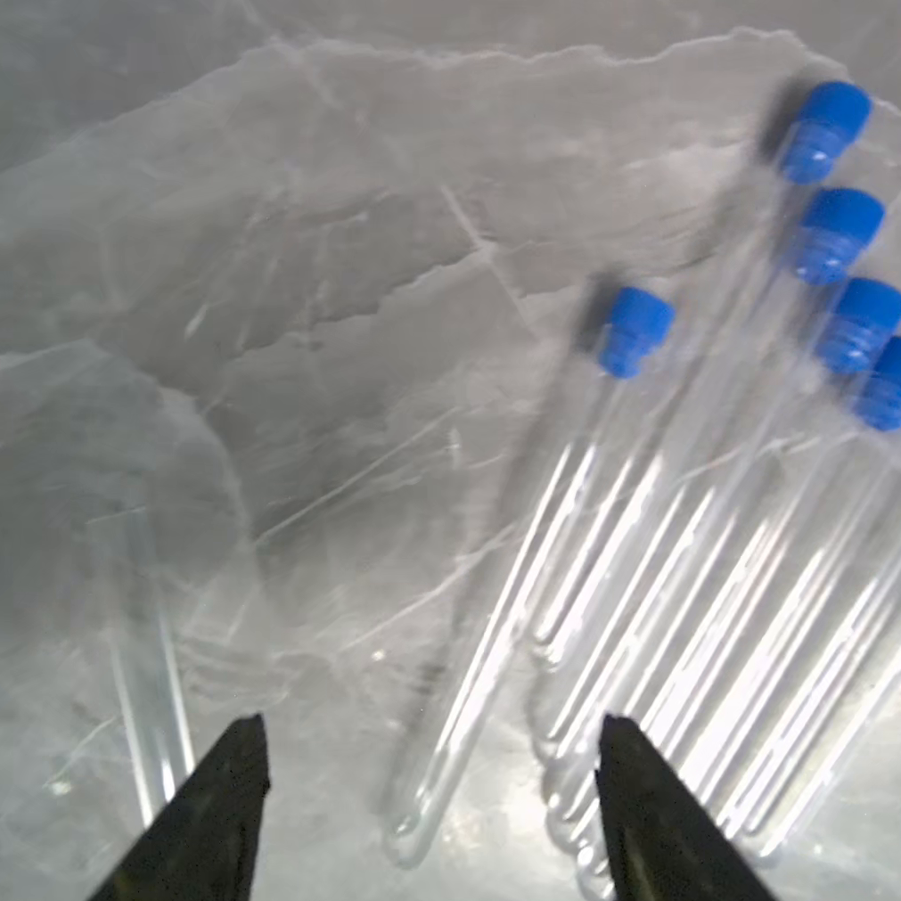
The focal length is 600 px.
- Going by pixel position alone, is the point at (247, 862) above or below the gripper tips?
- Below.
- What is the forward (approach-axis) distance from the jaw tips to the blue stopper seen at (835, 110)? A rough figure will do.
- 10 centimetres.
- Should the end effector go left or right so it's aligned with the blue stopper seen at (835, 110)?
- Right.
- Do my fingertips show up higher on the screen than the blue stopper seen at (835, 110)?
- No.
